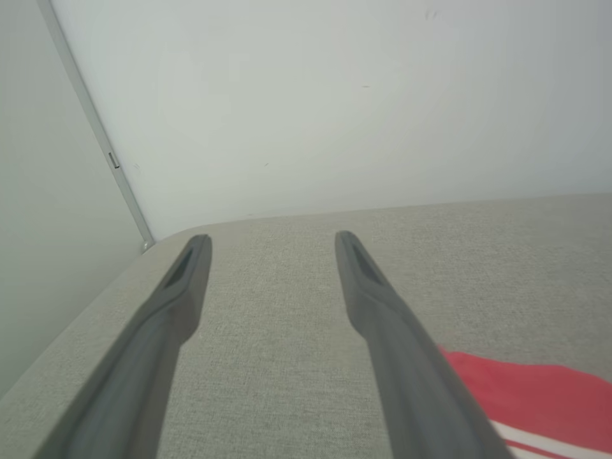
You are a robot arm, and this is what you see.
<question>So how far away from us is the spot at (280, 368) in this picture?</question>
<answer>24.6 cm</answer>
<question>So how far away from us is the spot at (259, 56) in this picture?</question>
<answer>55.1 cm</answer>
<question>So how far away from us is the spot at (352, 154) in this picture?</question>
<answer>61.4 cm</answer>
<question>So how far away from us is the spot at (348, 333) in this picture?</question>
<answer>26.7 cm</answer>
<question>So how far away from us is the spot at (540, 208) in this picture?</question>
<answer>39.4 cm</answer>
<question>So how far away from us is the spot at (23, 32) in this picture?</question>
<answer>48.6 cm</answer>
